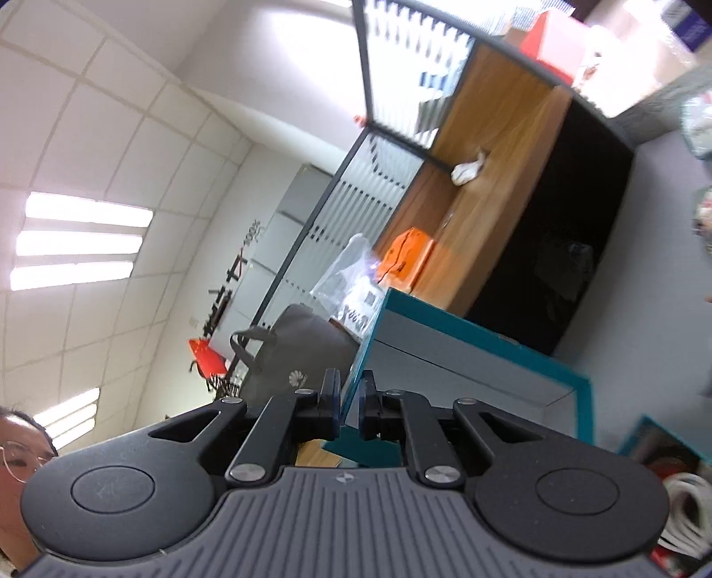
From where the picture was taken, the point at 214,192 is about 2.93 m away.
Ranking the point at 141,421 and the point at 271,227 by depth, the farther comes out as the point at 141,421.
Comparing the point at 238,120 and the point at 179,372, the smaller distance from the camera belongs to the point at 238,120.
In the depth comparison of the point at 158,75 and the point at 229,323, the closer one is the point at 158,75.
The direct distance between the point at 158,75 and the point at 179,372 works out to 2.96 m.
